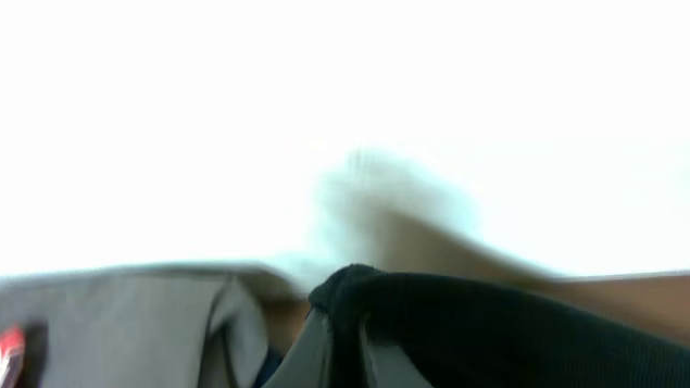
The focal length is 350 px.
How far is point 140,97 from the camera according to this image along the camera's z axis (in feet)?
0.549

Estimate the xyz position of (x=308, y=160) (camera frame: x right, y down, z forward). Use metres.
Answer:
(-0.020, -0.018, 0.192)

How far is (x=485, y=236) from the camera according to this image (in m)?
0.237

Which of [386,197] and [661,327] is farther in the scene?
[661,327]

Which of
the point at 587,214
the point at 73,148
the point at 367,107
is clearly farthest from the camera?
the point at 587,214

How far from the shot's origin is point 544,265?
26.1 centimetres

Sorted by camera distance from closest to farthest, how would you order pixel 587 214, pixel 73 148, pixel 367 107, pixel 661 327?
1. pixel 367 107
2. pixel 73 148
3. pixel 587 214
4. pixel 661 327

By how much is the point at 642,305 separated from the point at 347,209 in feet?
0.803

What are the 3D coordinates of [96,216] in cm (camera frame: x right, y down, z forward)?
(-16.3, 1.5, 23.0)

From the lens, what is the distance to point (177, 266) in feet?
0.840

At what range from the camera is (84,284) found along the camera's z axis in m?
0.228

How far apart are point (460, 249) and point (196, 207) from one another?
0.179 meters

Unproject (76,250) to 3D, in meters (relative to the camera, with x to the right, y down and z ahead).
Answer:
(-0.194, 0.041, 0.254)

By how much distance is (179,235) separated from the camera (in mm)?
241

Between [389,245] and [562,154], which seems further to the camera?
[389,245]

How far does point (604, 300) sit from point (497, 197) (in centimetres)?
15.3

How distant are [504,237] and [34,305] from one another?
0.991 feet

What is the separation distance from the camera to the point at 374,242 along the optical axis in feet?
0.802

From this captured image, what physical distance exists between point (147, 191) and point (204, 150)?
0.180ft

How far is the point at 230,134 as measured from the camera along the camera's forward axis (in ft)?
0.594

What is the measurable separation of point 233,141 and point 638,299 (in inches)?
12.58

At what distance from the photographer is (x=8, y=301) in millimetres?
220

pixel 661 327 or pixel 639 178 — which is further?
pixel 661 327
